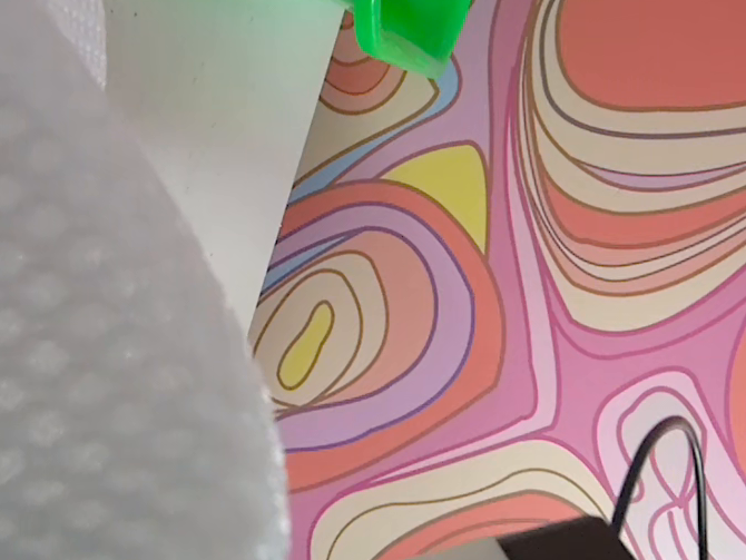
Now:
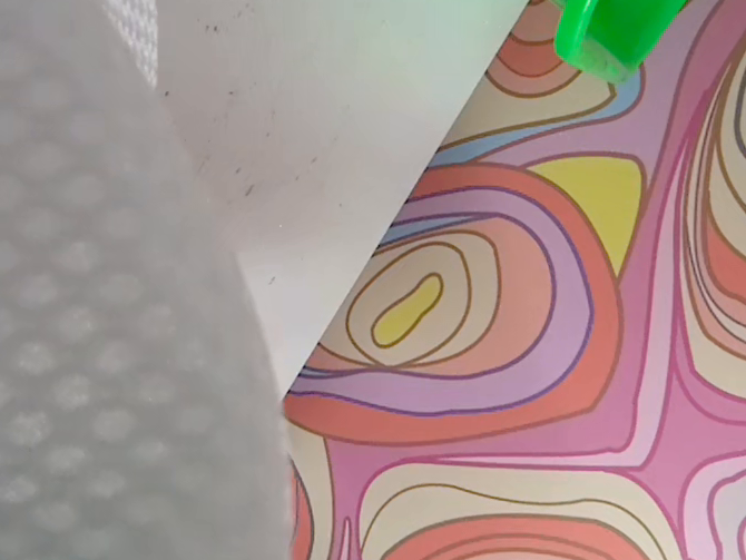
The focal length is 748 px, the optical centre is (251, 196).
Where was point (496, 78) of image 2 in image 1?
[330, 102]
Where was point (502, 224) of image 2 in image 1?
[372, 236]
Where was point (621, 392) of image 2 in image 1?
[516, 361]
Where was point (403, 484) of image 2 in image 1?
[347, 517]
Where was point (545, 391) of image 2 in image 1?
[450, 381]
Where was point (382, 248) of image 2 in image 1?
[266, 293]
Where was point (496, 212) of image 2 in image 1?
[363, 226]
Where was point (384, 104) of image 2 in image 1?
[227, 144]
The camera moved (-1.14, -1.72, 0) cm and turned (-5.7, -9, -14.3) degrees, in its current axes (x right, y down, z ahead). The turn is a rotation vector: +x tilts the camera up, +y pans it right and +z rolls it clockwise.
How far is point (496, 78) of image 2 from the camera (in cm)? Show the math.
Same point in image 1: (330, 102)
Lens distortion: small, but non-square pixels can throw off triangulation
Depth ≈ 71.3 cm
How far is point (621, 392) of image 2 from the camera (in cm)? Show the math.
Same point in image 1: (516, 361)
Lens distortion: small, but non-square pixels can throw off triangulation
Depth ≈ 66.1 cm
